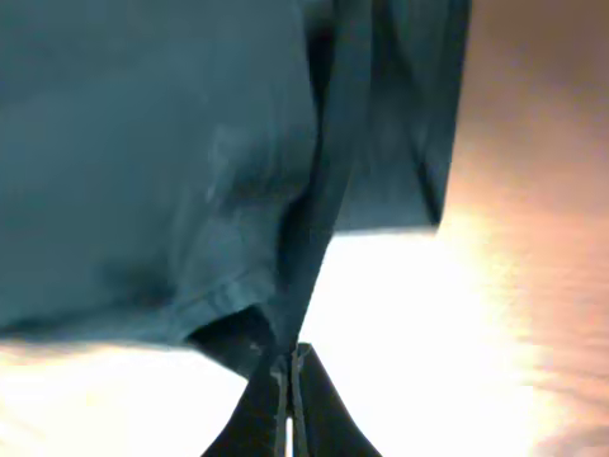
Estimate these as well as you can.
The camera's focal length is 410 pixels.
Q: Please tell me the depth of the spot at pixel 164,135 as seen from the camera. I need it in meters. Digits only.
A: 0.202
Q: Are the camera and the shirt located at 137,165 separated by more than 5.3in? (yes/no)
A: yes
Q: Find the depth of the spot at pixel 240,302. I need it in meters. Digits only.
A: 0.209
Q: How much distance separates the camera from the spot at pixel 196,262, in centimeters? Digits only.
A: 21.0
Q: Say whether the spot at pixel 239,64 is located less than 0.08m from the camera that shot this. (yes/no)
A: no
